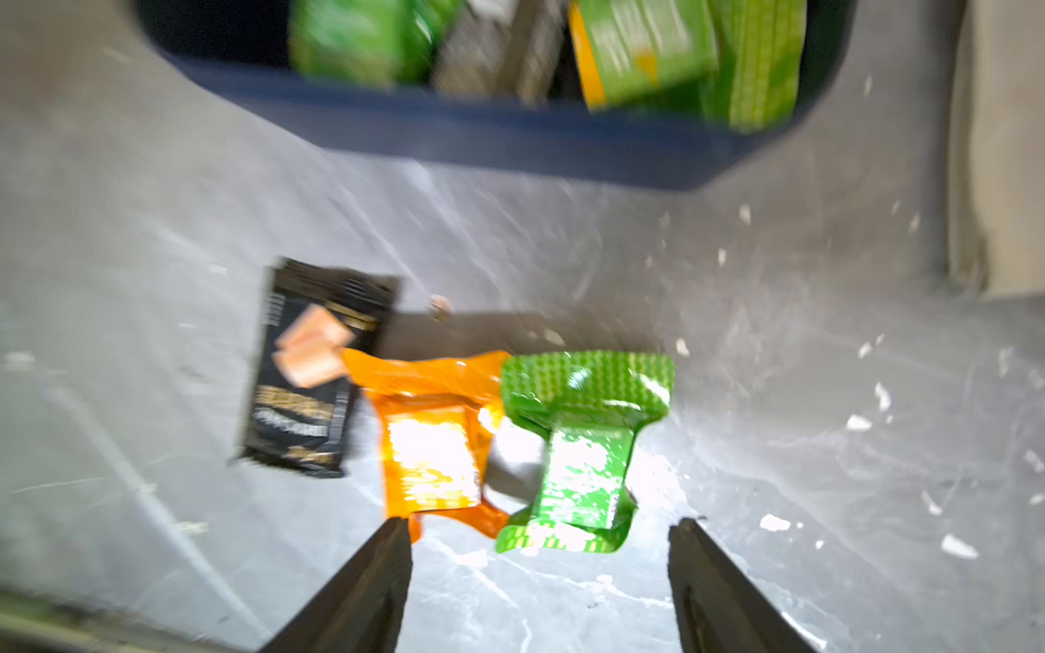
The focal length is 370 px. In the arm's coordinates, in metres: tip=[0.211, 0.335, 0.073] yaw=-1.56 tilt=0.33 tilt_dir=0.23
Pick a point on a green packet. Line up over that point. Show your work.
Green packet: pixel (585, 400)
Going straight down, the gripper lands at: (544, 444)
Gap right in the image ≈ 0.016 m
Gap up in the image ≈ 0.016 m
Image right, in the arm's axes = (cos(yaw), sin(yaw)) = (cos(-1.56), sin(-1.56)) = (0.011, -1.000)
Image up, in the arm's axes = (-sin(yaw), cos(yaw)) = (1.000, 0.011)
Move = gap right × image right + gap up × image up = 0.016 × (0.011, -1.000) + 0.016 × (1.000, 0.011) = (0.016, -0.016) m
New position = tip + move = (0.211, 0.335) + (0.016, -0.016) = (0.227, 0.319) m
Length of the move = √(0.016² + (-0.016)²) = 0.023 m
Lined up before moving (within 0.02 m)? 0.023 ≥ 0.02, so no
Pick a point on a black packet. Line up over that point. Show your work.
Black packet: pixel (295, 433)
Going straight down, the gripper lands at: (544, 444)
Gap right in the image ≈ -0.105 m
Gap up in the image ≈ 0.000 m
Image right, in the arm's axes = (cos(yaw), sin(yaw)) = (cos(-1.56), sin(-1.56)) = (0.011, -1.000)
Image up, in the arm's axes = (-sin(yaw), cos(yaw)) = (1.000, 0.011)
Move = gap right × image right + gap up × image up = -0.105 × (0.011, -1.000) + 0.000 × (1.000, 0.011) = (-0.001, 0.105) m
New position = tip + move = (0.211, 0.335) + (-0.001, 0.105) = (0.210, 0.440) m
Length of the move = √((-0.001)² + 0.105²) = 0.105 m
Lined up before moving (within 0.02 m)? 0.105 ≥ 0.02, so no
